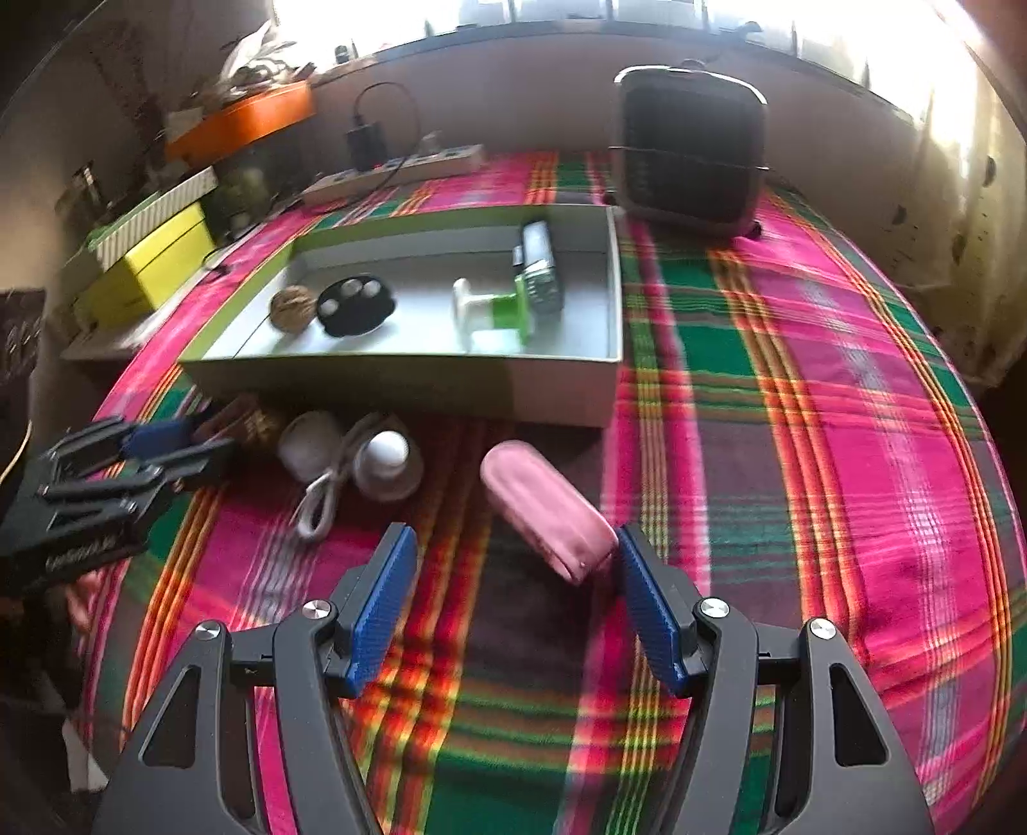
Q1. If the picture were mirrored top-to-bottom, would the grey heater at (x=693, y=155) then sit nearer the bottom edge than the pink pouch at (x=545, y=508)?
A1. Yes.

Q2. Hit the plaid cloth at (x=802, y=450) from its right side, as seen in the image: would it move toward the picture's middle?
A2. Yes.

Q3. Would a gripper entering from the right border of the photo reach the plaid cloth at (x=802, y=450) sooner than one entering from the left border?
A3. Yes.

